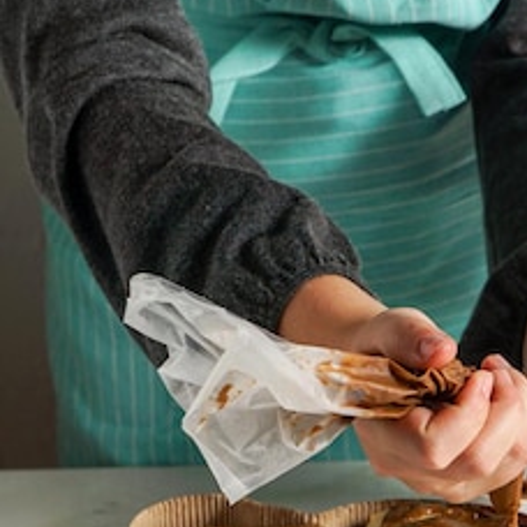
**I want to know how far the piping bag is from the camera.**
The camera is 112.3 centimetres from the piping bag.

